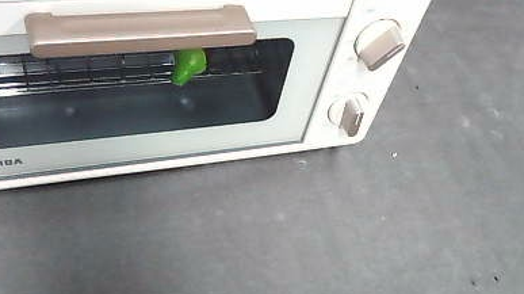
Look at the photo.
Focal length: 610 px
**Question:** Estimate the actual length of the handle. Use a full sentence.
**Answer:** The real-world length of the handle comes to approximately 133 millimeters.

**Question:** How wide is the handle, for grasping purposes? Use a full sentence.
**Answer:** The breadth of the handle is about 24 millimeters.

